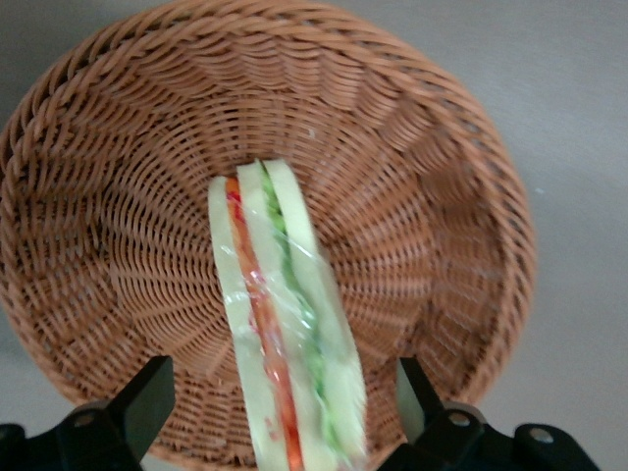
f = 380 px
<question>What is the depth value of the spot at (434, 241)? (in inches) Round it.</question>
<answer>9 inches.</answer>
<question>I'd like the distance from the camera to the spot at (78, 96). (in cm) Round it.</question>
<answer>18 centimetres.</answer>
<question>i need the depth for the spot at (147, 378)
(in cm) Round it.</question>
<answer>13 centimetres.</answer>
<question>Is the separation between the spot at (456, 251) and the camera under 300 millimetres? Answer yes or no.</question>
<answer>Yes.</answer>
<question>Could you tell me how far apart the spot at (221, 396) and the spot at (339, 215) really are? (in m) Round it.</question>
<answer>0.17 metres.</answer>
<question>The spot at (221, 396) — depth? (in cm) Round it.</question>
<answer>29 centimetres.</answer>
